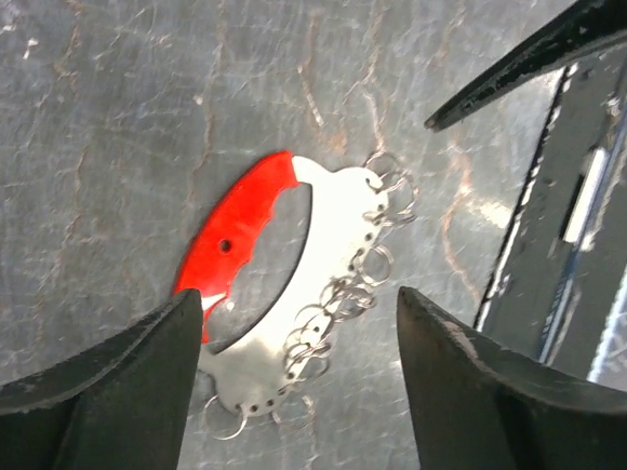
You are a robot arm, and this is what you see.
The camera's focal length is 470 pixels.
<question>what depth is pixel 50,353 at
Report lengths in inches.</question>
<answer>8.5 in</answer>
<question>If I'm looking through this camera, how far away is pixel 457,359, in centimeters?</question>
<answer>9.1 cm</answer>
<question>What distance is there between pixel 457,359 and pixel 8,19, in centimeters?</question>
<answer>22.3 cm</answer>
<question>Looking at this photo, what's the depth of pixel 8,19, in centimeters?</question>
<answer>19.6 cm</answer>
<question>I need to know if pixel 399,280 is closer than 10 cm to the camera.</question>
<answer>no</answer>
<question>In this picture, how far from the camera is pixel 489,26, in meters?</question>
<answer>0.288 m</answer>
